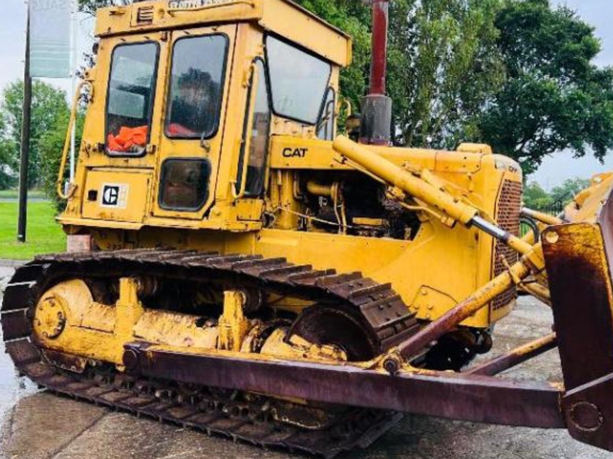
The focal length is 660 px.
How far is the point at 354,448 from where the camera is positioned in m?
4.09

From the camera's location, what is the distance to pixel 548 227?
116 inches

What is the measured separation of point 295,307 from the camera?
4567 millimetres

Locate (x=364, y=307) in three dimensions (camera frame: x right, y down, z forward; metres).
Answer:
(0.34, 0.45, 3.78)

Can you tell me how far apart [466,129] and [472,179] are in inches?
866

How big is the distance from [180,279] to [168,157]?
0.95 metres

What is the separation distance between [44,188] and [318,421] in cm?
1994

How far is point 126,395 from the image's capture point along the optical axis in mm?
4912

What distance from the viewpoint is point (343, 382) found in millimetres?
3634

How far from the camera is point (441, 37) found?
2206 centimetres

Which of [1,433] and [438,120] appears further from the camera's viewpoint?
[438,120]

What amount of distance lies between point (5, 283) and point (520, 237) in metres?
9.11

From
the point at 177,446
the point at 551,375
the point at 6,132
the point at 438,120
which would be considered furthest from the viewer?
the point at 6,132

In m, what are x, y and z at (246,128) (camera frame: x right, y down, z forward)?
(-0.43, -0.73, 4.77)

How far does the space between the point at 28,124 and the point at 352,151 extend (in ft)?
50.0

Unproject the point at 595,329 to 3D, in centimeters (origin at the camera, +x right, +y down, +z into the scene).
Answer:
(129, 45, 287)

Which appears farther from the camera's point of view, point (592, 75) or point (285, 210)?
point (592, 75)

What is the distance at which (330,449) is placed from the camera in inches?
154

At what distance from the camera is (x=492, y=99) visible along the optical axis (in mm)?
27122

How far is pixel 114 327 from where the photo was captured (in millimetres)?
5029

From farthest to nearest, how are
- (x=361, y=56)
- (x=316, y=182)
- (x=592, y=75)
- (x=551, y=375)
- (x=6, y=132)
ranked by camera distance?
1. (x=6, y=132)
2. (x=592, y=75)
3. (x=361, y=56)
4. (x=551, y=375)
5. (x=316, y=182)

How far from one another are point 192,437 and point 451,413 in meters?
1.86

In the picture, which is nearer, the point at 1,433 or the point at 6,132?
the point at 1,433
